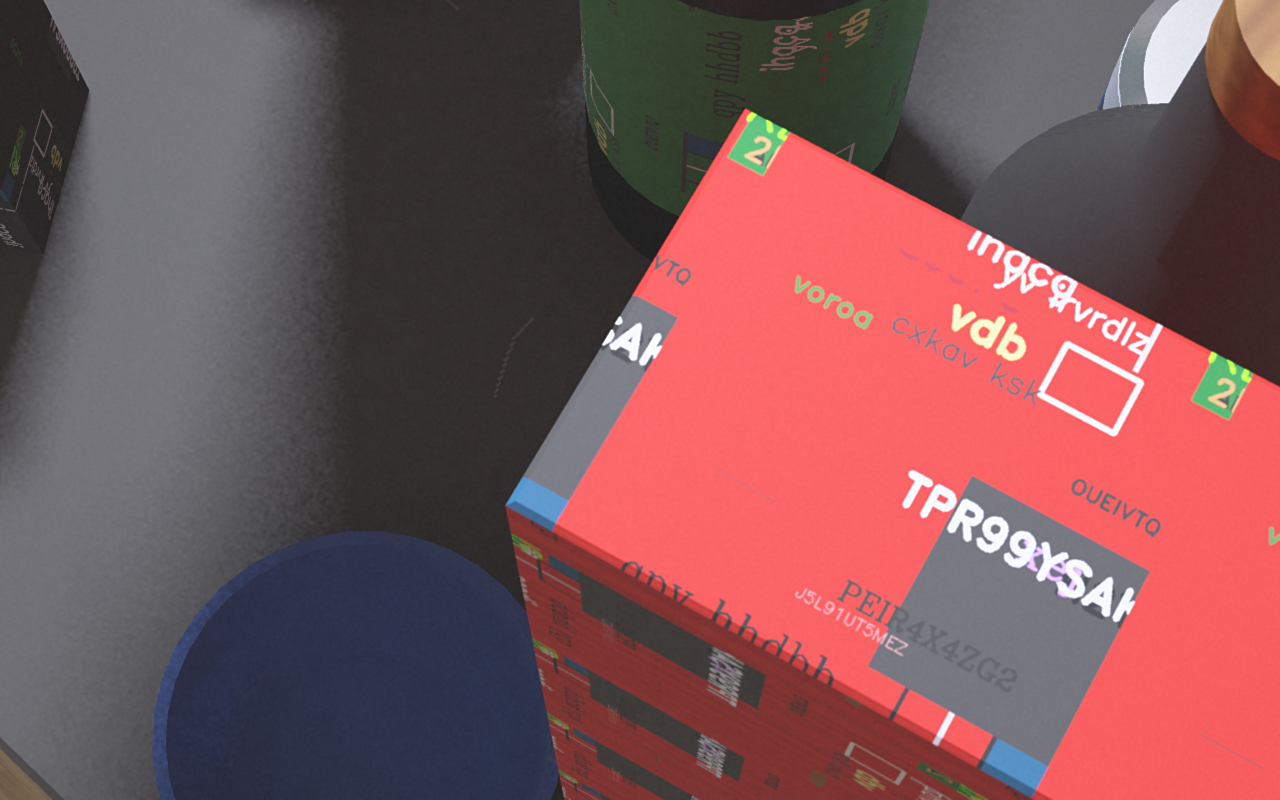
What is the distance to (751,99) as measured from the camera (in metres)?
0.507

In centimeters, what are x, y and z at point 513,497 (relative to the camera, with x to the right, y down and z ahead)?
(-1.3, 1.0, 26.2)

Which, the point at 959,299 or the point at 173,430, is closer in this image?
the point at 959,299

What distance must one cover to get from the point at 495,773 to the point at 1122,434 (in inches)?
12.99

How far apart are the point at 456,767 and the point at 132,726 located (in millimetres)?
77

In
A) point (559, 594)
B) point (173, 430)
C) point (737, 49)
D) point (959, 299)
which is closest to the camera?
point (959, 299)

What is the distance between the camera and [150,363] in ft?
2.000

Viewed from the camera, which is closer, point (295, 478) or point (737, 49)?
point (737, 49)

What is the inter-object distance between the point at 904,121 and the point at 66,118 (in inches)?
8.25

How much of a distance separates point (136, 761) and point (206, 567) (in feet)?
0.159

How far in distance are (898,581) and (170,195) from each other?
0.398 m

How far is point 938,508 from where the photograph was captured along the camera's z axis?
0.858ft

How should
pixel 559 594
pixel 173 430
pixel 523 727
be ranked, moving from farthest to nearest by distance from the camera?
pixel 173 430 → pixel 523 727 → pixel 559 594

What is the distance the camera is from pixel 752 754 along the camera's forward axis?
0.318 meters

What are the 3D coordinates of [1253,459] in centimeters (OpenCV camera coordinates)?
(6.5, 0.6, 26.3)

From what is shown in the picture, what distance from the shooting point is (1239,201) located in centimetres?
33.5

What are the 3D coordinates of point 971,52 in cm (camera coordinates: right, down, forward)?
(8.5, -8.9, 63.5)

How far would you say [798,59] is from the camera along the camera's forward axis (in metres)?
0.490

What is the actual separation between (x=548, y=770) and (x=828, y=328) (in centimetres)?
29.6

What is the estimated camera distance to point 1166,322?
0.371 metres

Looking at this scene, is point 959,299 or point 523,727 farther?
point 523,727

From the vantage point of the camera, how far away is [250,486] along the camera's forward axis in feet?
1.970

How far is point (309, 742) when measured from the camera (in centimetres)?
57.8
